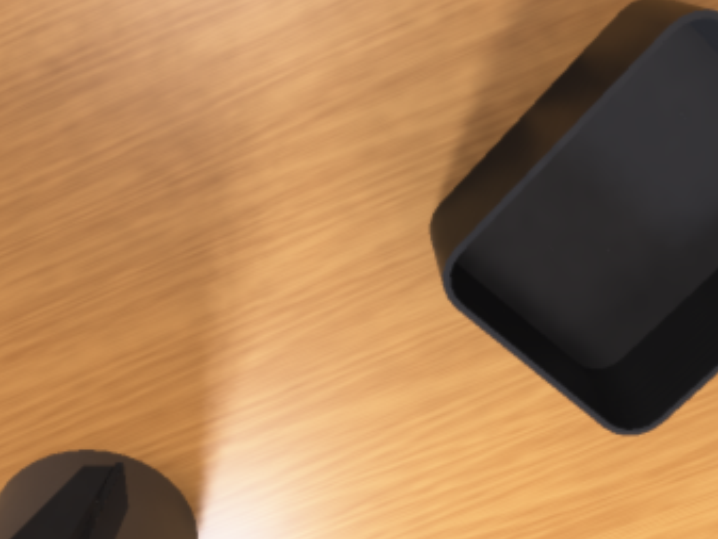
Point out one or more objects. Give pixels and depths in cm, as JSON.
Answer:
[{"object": "tray", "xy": [653, 214], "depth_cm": 29.1}]

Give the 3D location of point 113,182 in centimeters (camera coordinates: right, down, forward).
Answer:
(-8.2, -2.9, 28.7)

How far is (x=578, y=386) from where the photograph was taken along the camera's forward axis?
285 millimetres

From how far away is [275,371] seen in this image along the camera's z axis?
0.316m

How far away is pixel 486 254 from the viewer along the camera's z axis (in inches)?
11.64

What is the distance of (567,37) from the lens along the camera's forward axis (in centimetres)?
27.0

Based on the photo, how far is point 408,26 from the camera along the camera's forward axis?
0.880 feet

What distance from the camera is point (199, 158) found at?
0.284 meters

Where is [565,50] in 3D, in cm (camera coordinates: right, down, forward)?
(6.8, -7.2, 27.1)

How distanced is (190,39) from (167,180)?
4.8 centimetres

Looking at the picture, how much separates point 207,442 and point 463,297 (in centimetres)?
12.2

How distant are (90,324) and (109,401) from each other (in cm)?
3.2

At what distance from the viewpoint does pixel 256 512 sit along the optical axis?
1.116 feet

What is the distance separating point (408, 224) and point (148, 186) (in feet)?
0.292

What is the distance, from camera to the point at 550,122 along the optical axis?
0.254m
